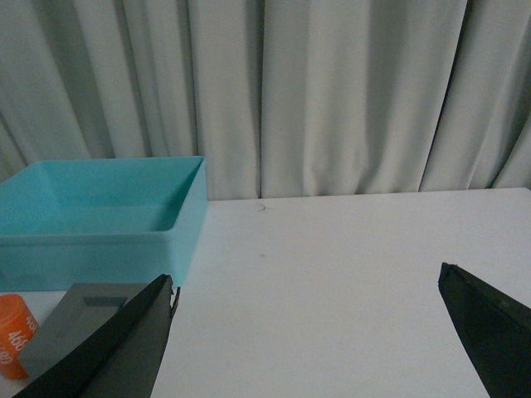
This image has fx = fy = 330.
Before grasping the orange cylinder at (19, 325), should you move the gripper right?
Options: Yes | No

No

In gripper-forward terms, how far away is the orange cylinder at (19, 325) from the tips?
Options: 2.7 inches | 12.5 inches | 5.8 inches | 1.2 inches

5.8 inches

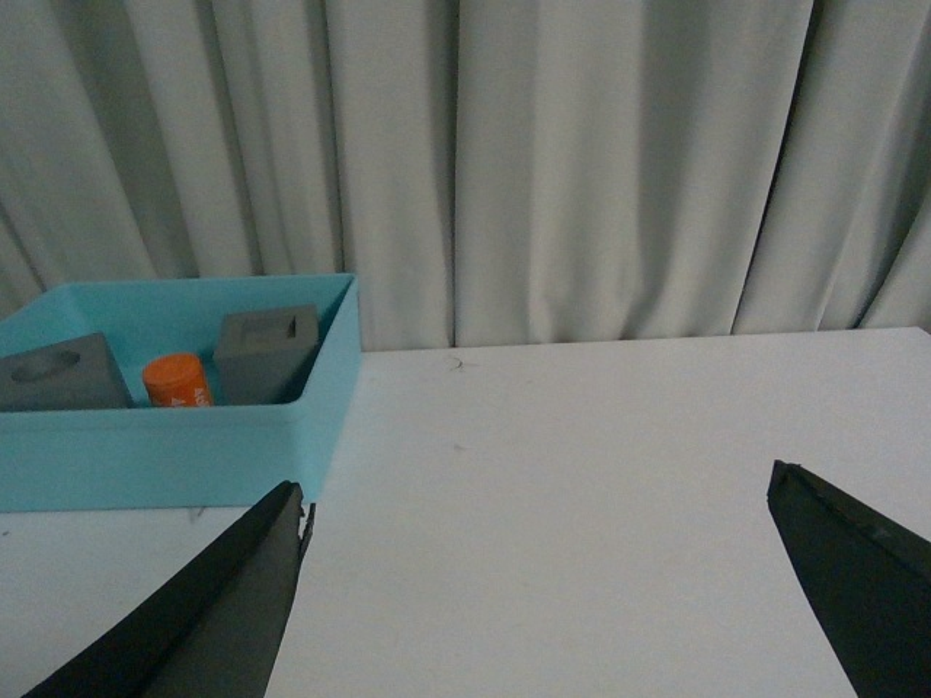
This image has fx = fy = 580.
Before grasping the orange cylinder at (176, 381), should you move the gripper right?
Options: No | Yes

No

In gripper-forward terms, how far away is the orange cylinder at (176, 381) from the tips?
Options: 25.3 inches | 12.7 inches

12.7 inches

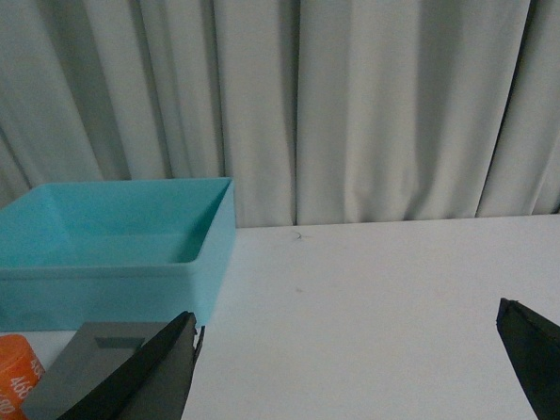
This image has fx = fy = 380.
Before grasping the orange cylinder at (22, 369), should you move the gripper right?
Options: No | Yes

No

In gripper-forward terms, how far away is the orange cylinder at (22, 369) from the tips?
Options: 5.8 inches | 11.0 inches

5.8 inches

